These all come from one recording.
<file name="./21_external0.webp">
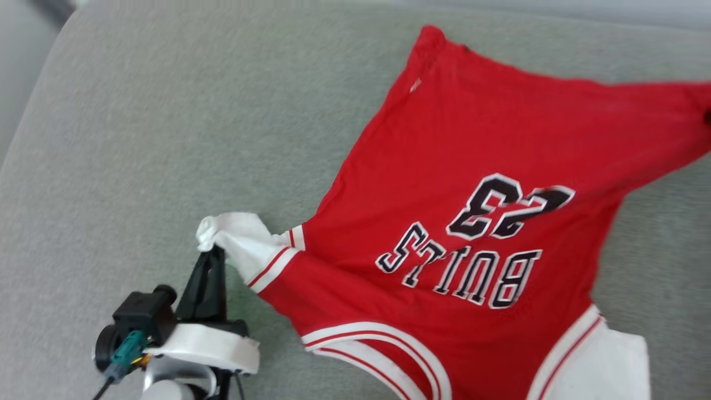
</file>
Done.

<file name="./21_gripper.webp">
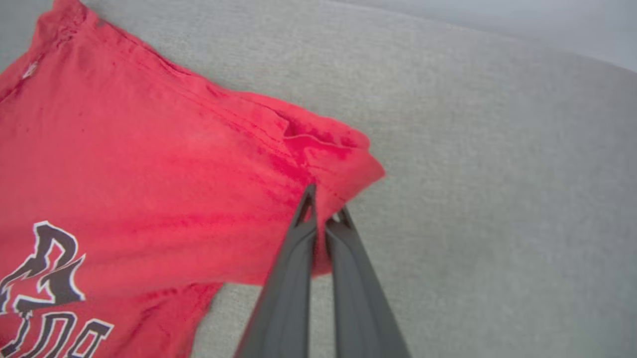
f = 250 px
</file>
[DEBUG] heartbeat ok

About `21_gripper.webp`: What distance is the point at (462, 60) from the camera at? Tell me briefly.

Roughly 0.212 m.

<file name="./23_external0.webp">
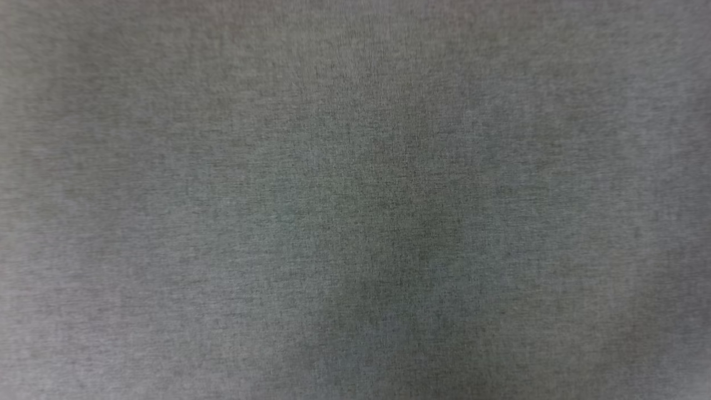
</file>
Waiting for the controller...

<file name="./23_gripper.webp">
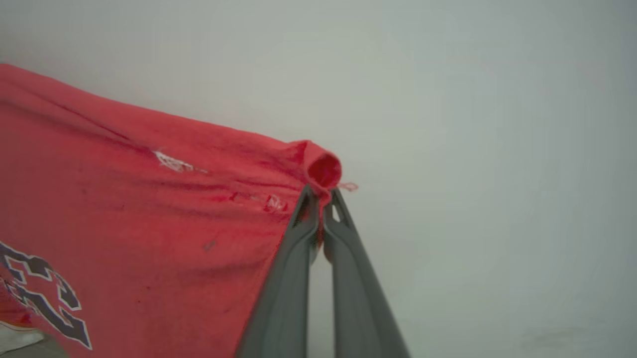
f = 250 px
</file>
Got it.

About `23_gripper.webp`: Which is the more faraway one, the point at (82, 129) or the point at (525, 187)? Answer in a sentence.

The point at (525, 187) is the farther one.

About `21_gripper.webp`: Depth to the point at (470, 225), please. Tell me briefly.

Approximately 0.187 m.

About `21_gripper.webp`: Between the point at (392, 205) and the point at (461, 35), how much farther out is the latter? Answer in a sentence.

That's about 0.029 m.

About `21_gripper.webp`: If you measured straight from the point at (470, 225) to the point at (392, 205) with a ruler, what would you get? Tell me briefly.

Roughly 0.064 m in a straight line.

